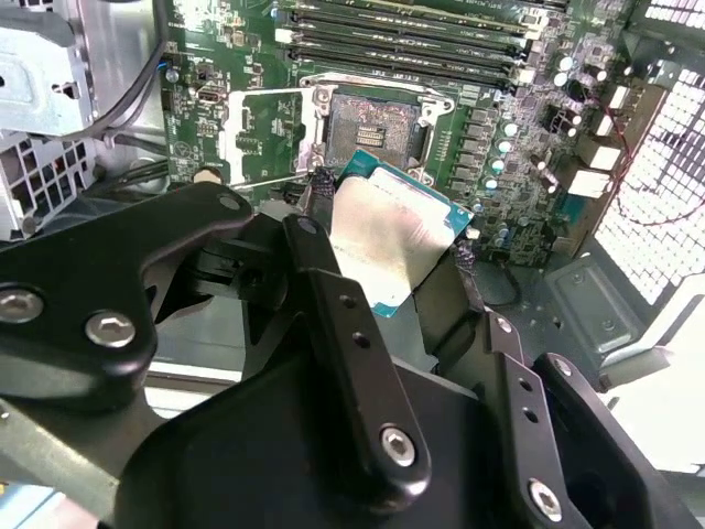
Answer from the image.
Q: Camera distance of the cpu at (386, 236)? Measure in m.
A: About 0.147m.
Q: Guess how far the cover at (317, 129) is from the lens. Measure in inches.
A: About 11.6in.
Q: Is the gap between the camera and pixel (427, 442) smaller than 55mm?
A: No.
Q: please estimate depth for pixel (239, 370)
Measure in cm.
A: Depth: 22.6cm.
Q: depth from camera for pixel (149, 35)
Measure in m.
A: Somewhere near 0.283m.
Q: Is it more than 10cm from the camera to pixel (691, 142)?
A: Yes.
